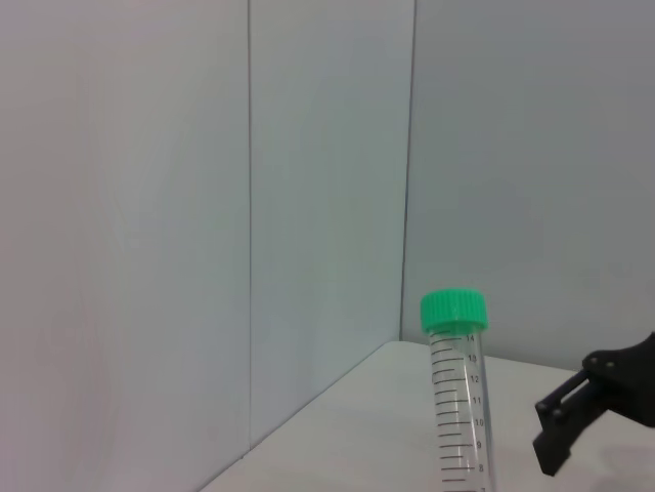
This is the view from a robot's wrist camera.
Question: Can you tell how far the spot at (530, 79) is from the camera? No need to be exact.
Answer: 30 inches.

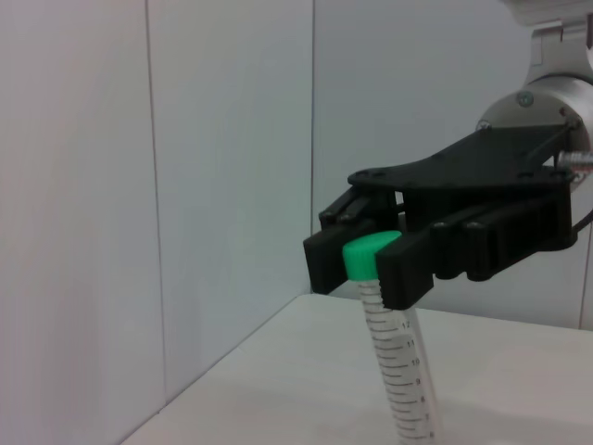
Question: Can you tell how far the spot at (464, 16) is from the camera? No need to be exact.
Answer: 29 inches.

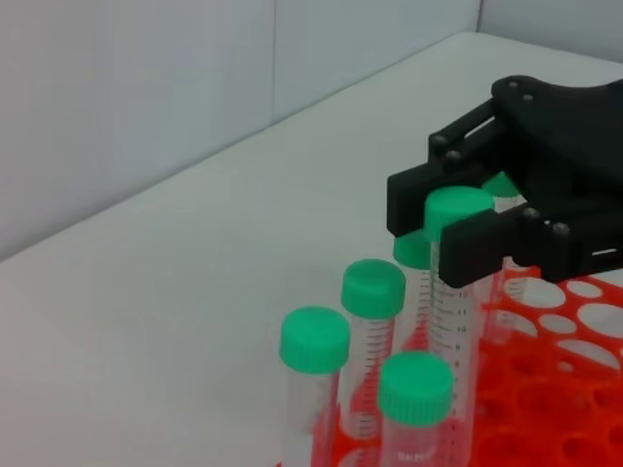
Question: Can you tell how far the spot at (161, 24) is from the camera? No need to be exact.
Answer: 21 inches.

